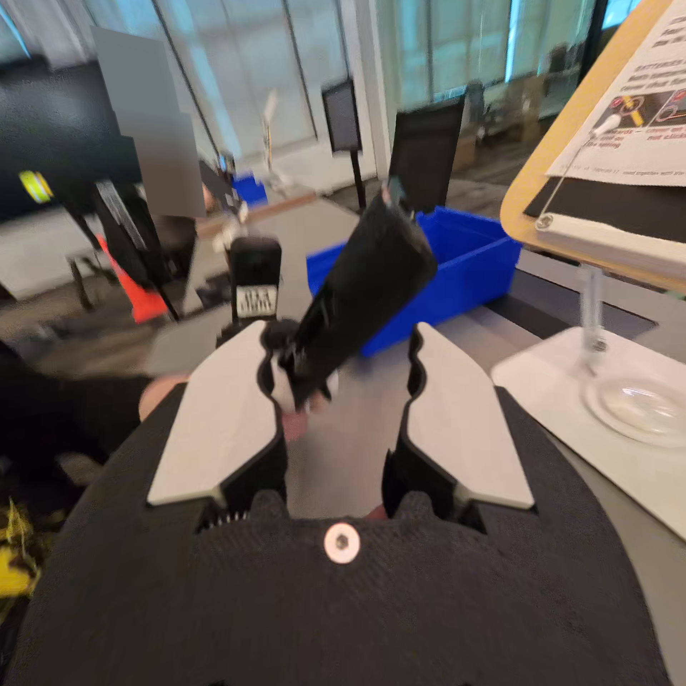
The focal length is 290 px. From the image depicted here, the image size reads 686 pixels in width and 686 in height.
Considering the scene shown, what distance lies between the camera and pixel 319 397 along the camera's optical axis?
23.7 centimetres

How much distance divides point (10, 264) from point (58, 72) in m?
2.302

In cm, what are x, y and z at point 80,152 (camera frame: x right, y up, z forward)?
(-242.9, 177.0, 266.8)

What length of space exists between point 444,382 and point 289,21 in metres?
5.692

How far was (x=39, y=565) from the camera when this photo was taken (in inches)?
11.13

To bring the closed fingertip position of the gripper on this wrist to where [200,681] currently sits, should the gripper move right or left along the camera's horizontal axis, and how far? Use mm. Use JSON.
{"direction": "left", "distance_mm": 18}

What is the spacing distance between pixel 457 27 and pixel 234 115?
3.524m

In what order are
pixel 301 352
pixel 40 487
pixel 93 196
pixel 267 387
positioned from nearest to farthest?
pixel 267 387 < pixel 301 352 < pixel 40 487 < pixel 93 196

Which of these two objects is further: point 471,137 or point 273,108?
point 471,137

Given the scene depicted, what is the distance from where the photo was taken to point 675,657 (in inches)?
6.52

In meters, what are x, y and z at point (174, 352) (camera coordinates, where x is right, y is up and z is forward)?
(-0.333, -0.019, 0.570)

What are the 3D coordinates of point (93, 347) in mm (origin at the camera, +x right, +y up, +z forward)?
(-2176, -39, 2513)

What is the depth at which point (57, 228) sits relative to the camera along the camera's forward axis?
3.365 m

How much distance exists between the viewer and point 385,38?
3973mm

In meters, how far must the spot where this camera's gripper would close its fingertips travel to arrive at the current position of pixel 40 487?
0.437

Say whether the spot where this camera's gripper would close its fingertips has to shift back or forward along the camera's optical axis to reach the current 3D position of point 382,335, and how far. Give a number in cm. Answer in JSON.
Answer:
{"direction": "forward", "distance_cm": 26.9}

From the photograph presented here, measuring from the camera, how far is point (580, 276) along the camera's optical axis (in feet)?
0.828

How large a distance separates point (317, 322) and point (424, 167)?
133.8 centimetres

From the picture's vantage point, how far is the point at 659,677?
4.0cm

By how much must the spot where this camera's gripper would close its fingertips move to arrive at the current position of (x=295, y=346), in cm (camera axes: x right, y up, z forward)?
(-3.0, -1.1, 3.8)

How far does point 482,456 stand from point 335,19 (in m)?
5.909

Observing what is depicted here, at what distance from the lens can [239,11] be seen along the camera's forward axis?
3597 millimetres

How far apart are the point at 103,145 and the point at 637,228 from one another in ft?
12.842

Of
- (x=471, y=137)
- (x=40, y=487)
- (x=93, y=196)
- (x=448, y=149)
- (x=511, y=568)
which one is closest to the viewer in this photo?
(x=511, y=568)

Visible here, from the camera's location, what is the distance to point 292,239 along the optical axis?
1.045 meters

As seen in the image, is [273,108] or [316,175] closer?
[273,108]

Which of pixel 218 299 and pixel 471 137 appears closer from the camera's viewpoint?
pixel 218 299
